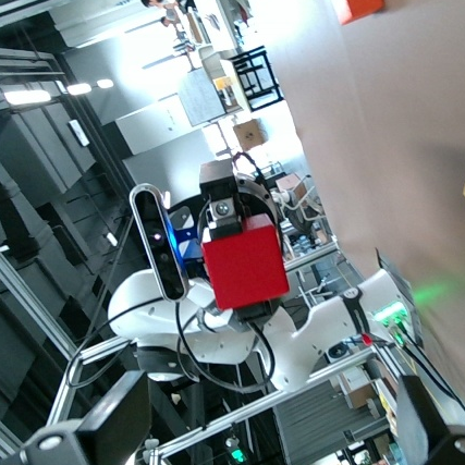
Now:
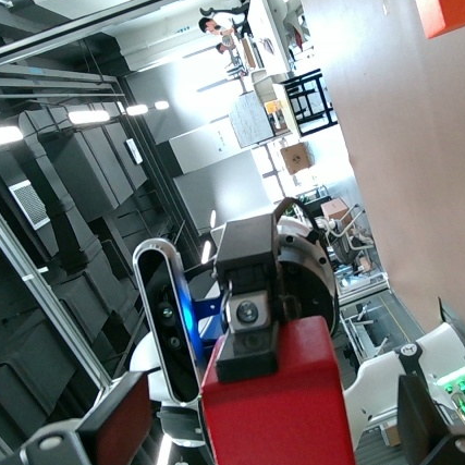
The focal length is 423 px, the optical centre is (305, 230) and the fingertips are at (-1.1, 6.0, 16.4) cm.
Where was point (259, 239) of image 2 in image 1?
[225, 170]
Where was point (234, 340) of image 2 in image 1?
[216, 222]
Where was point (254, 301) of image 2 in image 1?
[225, 202]
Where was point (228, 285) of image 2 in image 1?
[208, 197]
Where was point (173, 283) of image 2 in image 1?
[161, 214]
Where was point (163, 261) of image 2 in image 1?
[152, 199]
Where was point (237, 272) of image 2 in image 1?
[213, 189]
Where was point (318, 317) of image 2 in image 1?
[263, 214]
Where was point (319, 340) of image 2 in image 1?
[264, 221]
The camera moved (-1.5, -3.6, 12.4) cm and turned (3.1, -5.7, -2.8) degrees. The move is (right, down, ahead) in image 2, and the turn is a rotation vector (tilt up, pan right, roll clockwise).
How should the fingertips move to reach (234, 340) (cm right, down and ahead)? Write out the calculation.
In image 1: (216, 222)
Lens distortion: small
Without the rotation = (216, 222) rotated by (-3.1, 5.7, 2.8) degrees = (259, 242)
Shift in y = 242 − 340 = -98 px
Pixels from centre = 242 − 230 = 12 px
Depth = (focal length × move down − pixels from centre × move ahead) / shift = (423 × (-3.6) − 12 × 12.4) / (-98) = (-1522.8 − 148.8) / (-98) = -1671.6 / (-98) = 17.1 cm
Right of the camera = (x − centre x) × depth / focal length = (234 − 305) × 17.1 / 423 = -2.9 cm
Down from the camera = (y − centre y) × depth / focal length = (340 − 230) × 17.1 / 423 = 4.4 cm
Offset = (right, down, depth) − fingertips = (-2.9, 4.4, 17.1) − (-1.1, 6.0, 16.4) = (-1.8, -1.6, 0.7) cm
Is that point where the fingertips would close? maybe
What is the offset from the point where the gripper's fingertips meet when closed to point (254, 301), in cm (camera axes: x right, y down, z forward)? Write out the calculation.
In image 1: (225, 202)
Lens distortion: small
Without the rotation = (225, 202) rotated by (-3.1, 5.7, 2.8) degrees = (269, 222)
Shift in y = 222 − 301 = -79 px
Pixels from centre = 222 − 230 = -8 px
Depth = (focal length × move down − pixels from centre × move ahead) / shift = (423 × (-3.6) − (-8) × 12.4) / (-79) = (-1522.8 − (-99.2)) / (-79) = -1423.6 / (-79) = 18.0 cm
Right of the camera = (x − centre x) × depth / focal length = (254 − 305) × 18.0 / 423 = -2.2 cm
Down from the camera = (y − centre y) × depth / focal length = (301 − 230) × 18.0 / 423 = 3.0 cm
Offset = (right, down, depth) − fingertips = (-2.2, 3.0, 18.0) − (-1.1, 6.0, 16.4) = (-1.1, -3.0, 1.6) cm
Is that point where the fingertips would close? no
